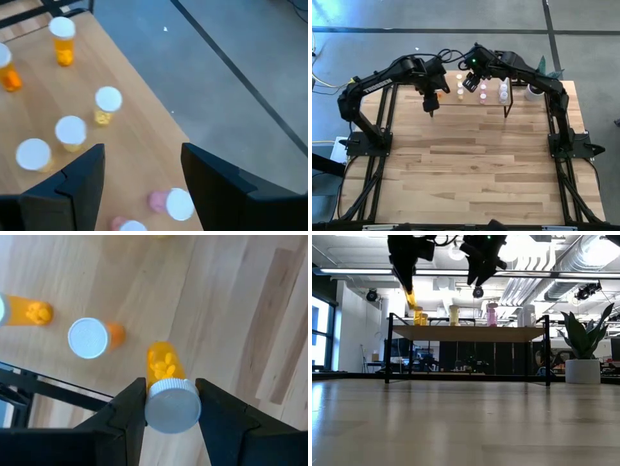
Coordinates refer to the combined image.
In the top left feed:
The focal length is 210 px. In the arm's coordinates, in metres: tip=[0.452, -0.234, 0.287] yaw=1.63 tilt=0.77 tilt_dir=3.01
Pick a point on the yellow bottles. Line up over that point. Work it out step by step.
Yellow bottles: pixel (71, 131)
Spot straight below the gripper: (113, 177)
Offset right in the picture ≈ -0.046 m
Offset up in the picture ≈ 0.033 m
Picture right, in the arm's axes = (cos(yaw), sin(yaw)) = (cos(1.63), sin(1.63)) = (-0.059, 0.998)
Picture up, in the arm's axes = (-sin(yaw), cos(yaw)) = (-0.998, -0.059)
Move = offset right × picture right + offset up × picture up = -0.046 × (-0.059, 0.998) + 0.033 × (-0.998, -0.059) = (-0.030, -0.048) m
New position = tip + move = (0.452, -0.234) + (-0.030, -0.048) = (0.422, -0.282) m
Length of the move = √((-0.030)² + (-0.048)²) = 0.057 m
Lined up to begin with (within 0.02 m)? 0.057 ≥ 0.02, so no
